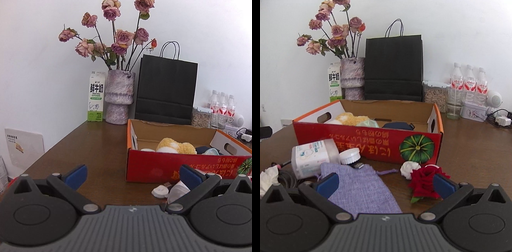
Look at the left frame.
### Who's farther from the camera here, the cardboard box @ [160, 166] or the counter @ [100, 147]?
counter

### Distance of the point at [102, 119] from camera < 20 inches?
No.

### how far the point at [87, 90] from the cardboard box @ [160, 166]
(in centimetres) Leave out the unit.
60.6

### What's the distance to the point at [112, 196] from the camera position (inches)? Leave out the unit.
8.7

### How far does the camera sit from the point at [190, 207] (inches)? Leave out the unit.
2.2

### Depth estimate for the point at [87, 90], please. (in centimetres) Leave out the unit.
72.7

